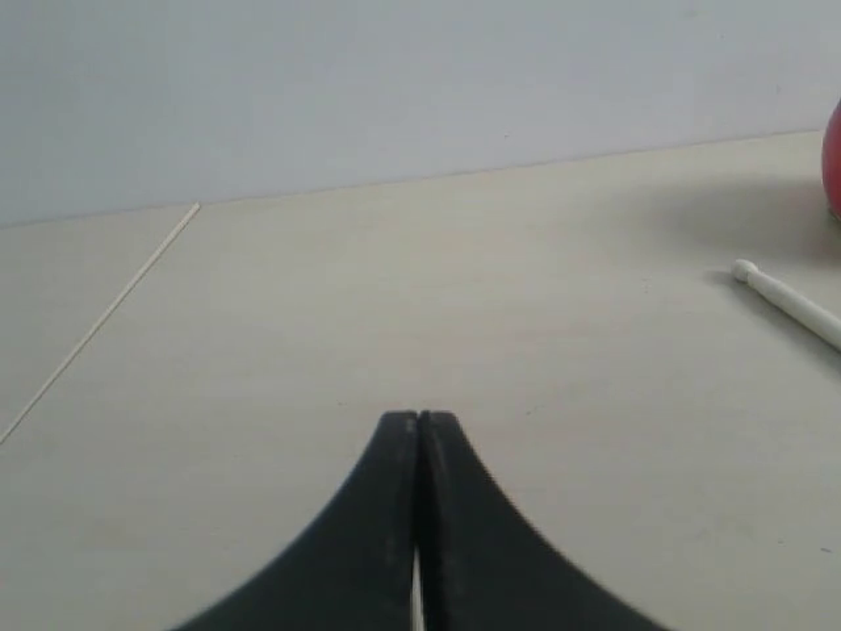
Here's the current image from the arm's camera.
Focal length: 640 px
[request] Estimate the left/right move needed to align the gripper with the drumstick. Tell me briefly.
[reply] Around 0.238 meters right.
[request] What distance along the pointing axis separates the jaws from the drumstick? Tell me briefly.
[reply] 0.267 meters forward.
